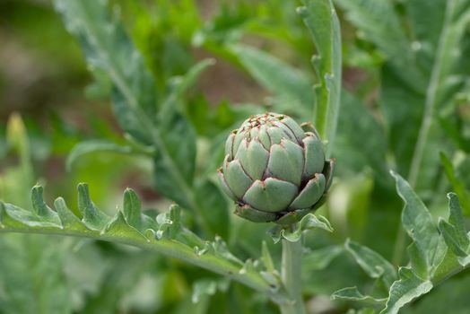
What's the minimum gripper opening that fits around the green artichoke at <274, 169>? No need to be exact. About 8 cm.
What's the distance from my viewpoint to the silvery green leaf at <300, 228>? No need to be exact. About 88 cm.
